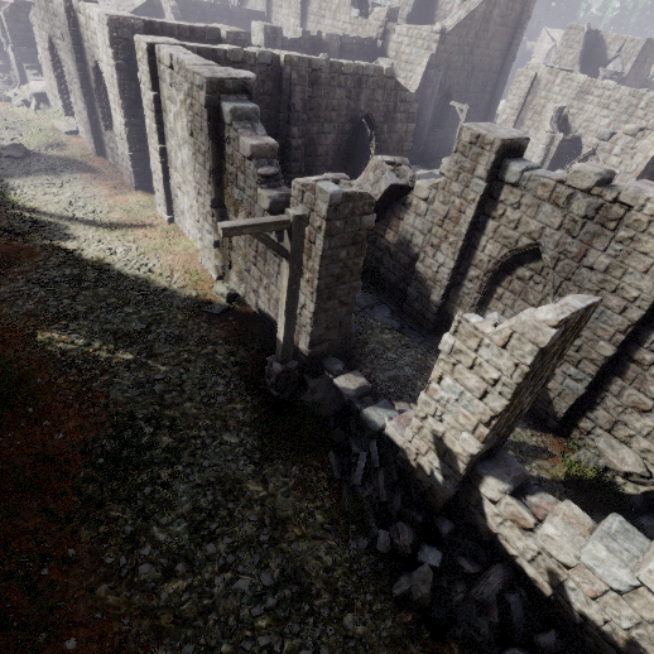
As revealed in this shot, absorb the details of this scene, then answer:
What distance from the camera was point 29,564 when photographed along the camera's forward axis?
633 cm

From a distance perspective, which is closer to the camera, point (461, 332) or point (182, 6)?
point (461, 332)

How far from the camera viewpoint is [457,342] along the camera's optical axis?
240 inches

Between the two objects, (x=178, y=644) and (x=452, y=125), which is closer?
(x=178, y=644)

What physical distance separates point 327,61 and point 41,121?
17824mm

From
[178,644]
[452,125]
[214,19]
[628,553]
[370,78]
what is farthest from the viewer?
[214,19]

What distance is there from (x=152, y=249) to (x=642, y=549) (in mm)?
15391

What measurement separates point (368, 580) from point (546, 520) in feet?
10.4

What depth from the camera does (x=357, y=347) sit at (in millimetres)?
12165

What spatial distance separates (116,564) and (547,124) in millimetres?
26167

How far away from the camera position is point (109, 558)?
6.61 metres

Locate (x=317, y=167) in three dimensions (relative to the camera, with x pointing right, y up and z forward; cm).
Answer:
(-42, 761, 1964)

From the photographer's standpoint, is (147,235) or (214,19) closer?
(147,235)

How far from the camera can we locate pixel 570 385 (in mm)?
9874

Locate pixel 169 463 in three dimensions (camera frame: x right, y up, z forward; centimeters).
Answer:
(-314, -276, 811)

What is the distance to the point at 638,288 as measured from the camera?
323 inches

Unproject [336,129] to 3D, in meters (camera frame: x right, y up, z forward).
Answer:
(0.47, 9.13, 19.06)

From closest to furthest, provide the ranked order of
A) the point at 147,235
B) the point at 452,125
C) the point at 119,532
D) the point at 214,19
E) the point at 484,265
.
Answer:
the point at 119,532 → the point at 484,265 → the point at 147,235 → the point at 452,125 → the point at 214,19

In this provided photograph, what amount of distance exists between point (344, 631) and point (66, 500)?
5322mm

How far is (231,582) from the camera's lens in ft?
21.7

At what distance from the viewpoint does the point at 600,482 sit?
908 centimetres

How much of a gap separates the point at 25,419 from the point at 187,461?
3.47 m

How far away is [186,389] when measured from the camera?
9.82 meters
